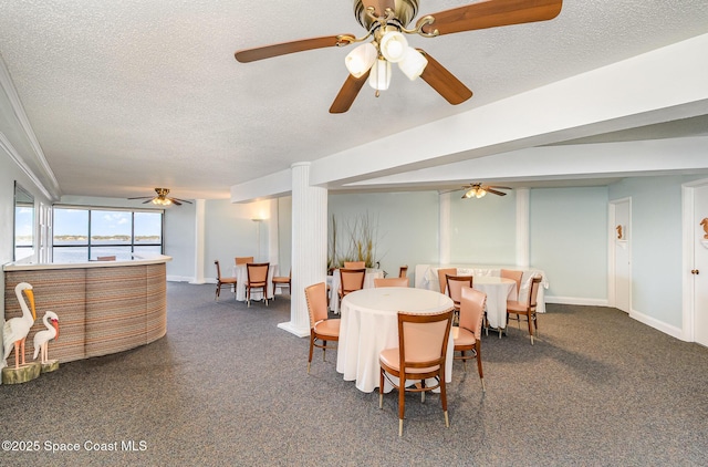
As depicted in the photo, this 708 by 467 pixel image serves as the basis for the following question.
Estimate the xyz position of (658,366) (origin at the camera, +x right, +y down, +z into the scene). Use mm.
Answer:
(3320, 1452, 3518)

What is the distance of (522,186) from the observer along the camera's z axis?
6.62 meters

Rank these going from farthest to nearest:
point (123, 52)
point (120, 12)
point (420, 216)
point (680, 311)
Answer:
point (420, 216), point (680, 311), point (123, 52), point (120, 12)

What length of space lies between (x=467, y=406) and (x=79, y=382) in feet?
12.1

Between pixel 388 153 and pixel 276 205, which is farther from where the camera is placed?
pixel 276 205

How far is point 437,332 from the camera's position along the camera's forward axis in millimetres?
2445

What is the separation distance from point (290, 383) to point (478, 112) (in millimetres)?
3061

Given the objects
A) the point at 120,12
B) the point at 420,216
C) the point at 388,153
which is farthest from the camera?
the point at 420,216

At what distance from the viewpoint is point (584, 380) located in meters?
3.20

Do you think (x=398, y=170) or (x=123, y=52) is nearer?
(x=123, y=52)

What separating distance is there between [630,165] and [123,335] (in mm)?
6472

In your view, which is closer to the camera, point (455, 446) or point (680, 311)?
point (455, 446)

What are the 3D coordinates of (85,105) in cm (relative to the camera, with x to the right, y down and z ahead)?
(-231, -110, 279)

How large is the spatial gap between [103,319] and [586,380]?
540 centimetres

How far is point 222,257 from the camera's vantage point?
31.7 ft

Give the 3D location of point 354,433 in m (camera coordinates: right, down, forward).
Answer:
(0.00, 1.47, 2.38)

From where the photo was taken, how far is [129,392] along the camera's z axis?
2973mm

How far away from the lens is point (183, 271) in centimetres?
996

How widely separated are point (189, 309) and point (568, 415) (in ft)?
20.2

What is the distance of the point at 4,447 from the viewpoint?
7.29ft

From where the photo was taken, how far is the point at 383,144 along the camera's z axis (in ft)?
12.2

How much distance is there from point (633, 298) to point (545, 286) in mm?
1330

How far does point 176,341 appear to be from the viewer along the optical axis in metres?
4.39
